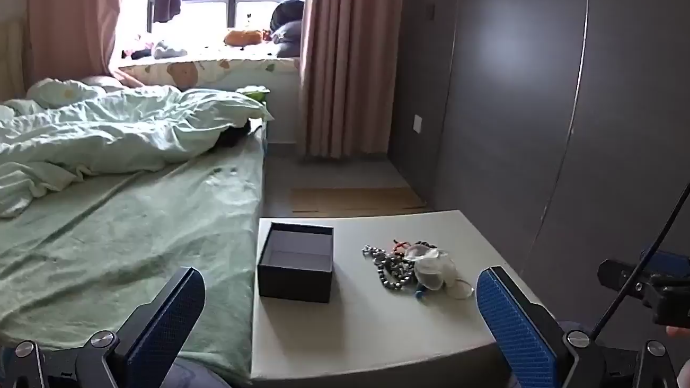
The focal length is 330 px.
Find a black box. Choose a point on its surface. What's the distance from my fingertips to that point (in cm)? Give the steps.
Where the fingertips would meet: pixel (337, 258), depth ≈ 13.1 cm
Black box: pixel (296, 260), depth ≈ 45.4 cm
Forward = object depth − fingertip depth = 45.4 − 13.1 = 32.3 cm
Right of the fingertips ≈ -5.9 cm
Down from the fingertips ≈ 9.0 cm
Distance = √(forward² + right² + down²) = √(32.3² + (-5.9)² + 9.0²) = 34.0 cm
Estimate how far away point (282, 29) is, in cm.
195.8
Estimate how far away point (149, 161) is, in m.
0.80
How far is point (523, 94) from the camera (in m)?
0.91
